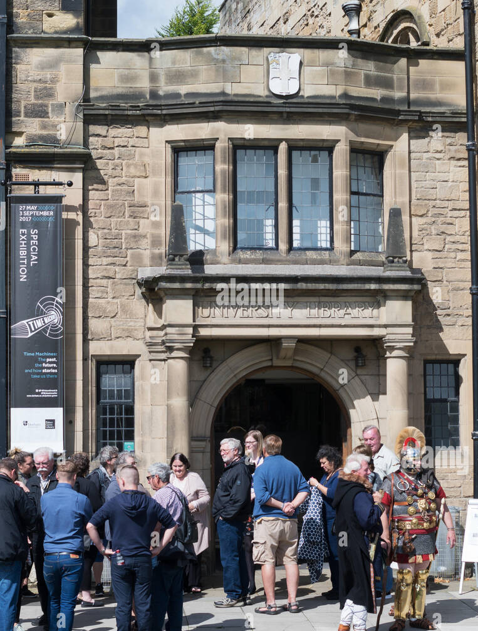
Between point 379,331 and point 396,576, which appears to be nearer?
point 396,576

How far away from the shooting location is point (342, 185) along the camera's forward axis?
49.7 ft

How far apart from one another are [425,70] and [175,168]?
12.4ft

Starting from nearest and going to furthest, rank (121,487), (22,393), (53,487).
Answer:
(121,487) → (53,487) → (22,393)

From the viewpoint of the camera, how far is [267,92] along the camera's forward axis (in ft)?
49.6

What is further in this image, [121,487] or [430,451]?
[430,451]

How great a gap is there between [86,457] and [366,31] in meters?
11.2

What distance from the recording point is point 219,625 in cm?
1142

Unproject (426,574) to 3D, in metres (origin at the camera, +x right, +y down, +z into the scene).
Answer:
(1.84, 2.54, 10.87)

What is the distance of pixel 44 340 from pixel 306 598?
15.5 feet

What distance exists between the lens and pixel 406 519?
35.5ft

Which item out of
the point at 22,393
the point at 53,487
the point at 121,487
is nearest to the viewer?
the point at 121,487

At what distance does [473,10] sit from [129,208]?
5.47m

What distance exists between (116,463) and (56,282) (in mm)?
3433

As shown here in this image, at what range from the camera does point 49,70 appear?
15014 millimetres

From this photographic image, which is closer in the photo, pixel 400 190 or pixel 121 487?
pixel 121 487

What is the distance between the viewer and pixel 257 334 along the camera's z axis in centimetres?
1461

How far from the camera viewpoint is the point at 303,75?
49.8ft

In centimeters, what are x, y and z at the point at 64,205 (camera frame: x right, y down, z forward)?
(-231, -146, 1484)

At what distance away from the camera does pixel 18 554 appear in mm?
9964

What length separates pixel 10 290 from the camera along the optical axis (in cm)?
1456

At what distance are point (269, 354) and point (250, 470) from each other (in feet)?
6.84

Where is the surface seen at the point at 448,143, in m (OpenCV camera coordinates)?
(2.95, -2.42, 15.67)
